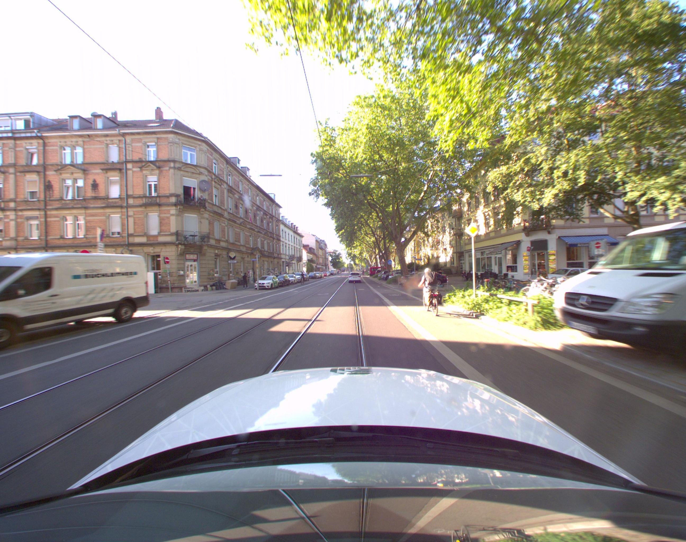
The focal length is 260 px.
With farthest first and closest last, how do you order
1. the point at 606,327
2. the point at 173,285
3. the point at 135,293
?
the point at 173,285
the point at 135,293
the point at 606,327

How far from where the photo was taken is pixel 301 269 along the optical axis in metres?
74.8

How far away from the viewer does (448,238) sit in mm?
45121

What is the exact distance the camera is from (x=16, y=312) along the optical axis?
21.3 ft

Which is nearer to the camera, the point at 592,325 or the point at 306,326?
the point at 592,325

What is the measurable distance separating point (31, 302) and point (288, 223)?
193ft

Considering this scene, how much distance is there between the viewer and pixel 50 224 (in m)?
24.6

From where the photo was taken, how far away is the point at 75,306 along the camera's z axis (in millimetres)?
7840

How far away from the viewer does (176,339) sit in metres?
6.38

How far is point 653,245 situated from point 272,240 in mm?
47919

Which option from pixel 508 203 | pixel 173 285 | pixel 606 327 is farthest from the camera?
pixel 173 285

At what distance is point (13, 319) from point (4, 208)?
1222 inches

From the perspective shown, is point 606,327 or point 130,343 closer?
point 606,327

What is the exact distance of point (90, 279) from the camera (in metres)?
8.32

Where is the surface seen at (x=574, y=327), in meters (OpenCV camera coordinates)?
(4.10, 1.04, 4.64)

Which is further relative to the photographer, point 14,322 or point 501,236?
point 501,236

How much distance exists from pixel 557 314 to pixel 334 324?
518 centimetres

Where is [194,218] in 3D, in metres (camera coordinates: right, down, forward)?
(-15.24, -4.97, 25.50)

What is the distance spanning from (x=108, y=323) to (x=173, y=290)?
1646 centimetres

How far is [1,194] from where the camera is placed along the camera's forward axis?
2748 cm

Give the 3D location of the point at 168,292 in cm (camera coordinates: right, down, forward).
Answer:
(-1685, 217, 2413)

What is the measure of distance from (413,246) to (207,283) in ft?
188

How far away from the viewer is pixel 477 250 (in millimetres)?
35067
